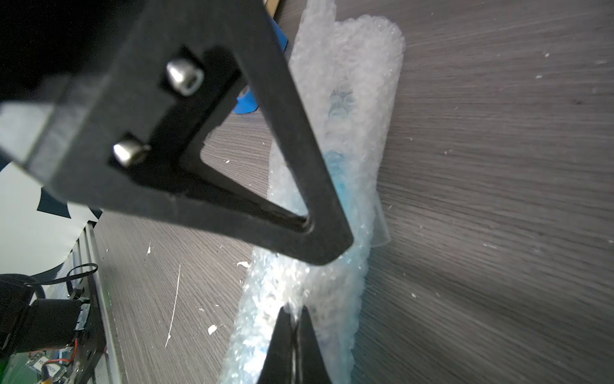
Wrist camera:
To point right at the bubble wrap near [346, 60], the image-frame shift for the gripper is up.
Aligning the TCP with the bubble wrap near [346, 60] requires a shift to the right.
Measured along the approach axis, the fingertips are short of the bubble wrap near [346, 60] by 10 centimetres.
